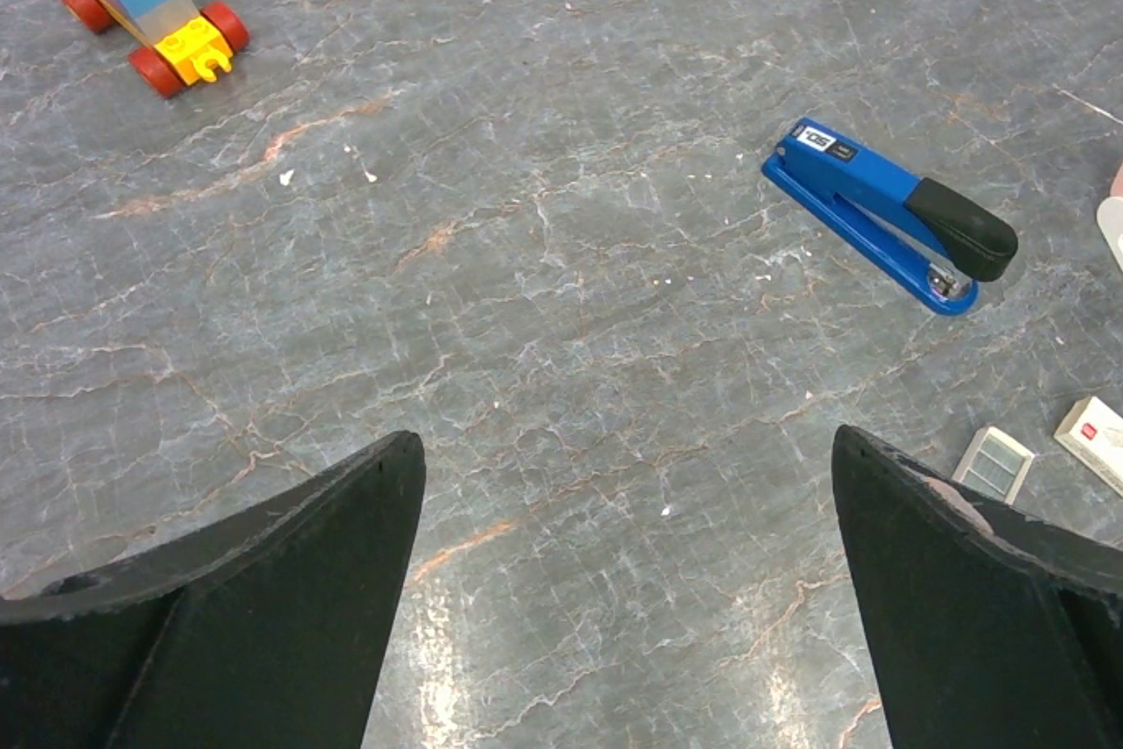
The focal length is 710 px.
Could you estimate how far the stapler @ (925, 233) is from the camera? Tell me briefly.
Its depth is about 39.5 cm.

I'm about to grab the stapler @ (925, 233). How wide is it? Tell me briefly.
I'd estimate 5.5 cm.

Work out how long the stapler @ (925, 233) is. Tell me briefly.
That's around 14.0 cm.

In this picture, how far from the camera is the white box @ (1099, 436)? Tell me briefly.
39.7 cm, roughly.

